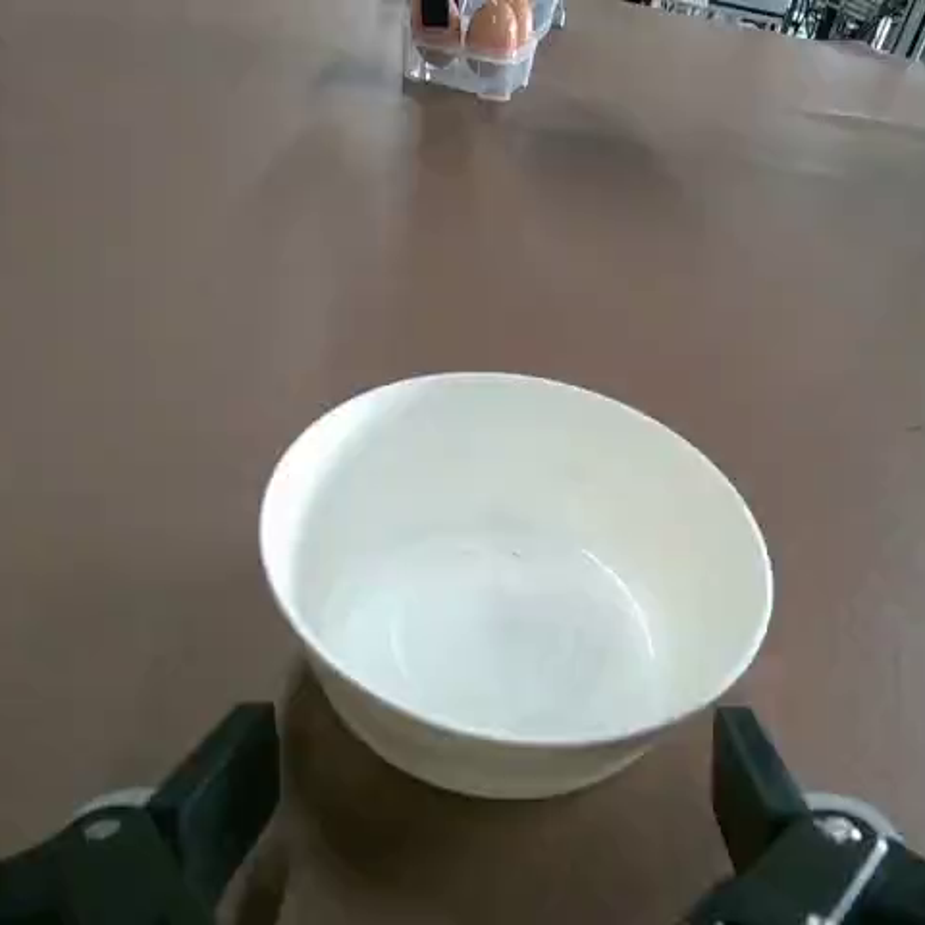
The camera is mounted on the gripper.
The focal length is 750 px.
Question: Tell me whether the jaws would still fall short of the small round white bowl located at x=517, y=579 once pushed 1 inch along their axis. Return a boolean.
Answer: true

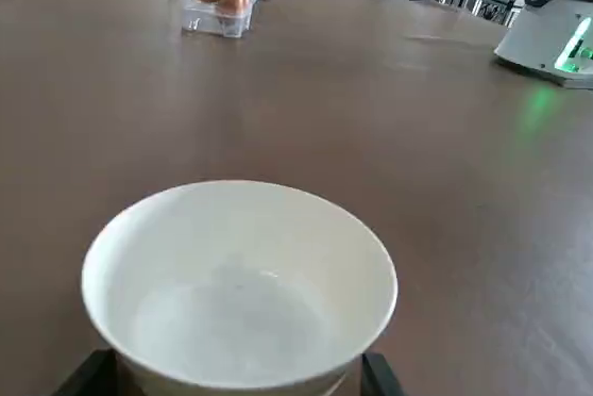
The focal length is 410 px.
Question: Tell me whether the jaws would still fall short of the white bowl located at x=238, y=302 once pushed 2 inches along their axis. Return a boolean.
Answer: false

